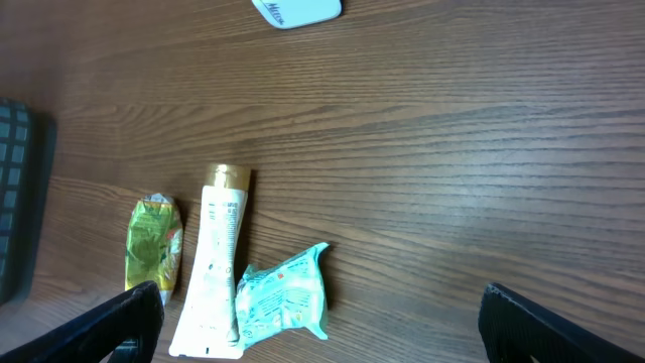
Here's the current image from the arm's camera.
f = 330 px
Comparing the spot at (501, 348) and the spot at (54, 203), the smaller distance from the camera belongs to the spot at (501, 348).
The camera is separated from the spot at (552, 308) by 24.4 cm.
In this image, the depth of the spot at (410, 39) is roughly 31.3 cm.
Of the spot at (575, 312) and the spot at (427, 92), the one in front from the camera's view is the spot at (575, 312).
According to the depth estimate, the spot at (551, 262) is 24.7 cm from the camera.
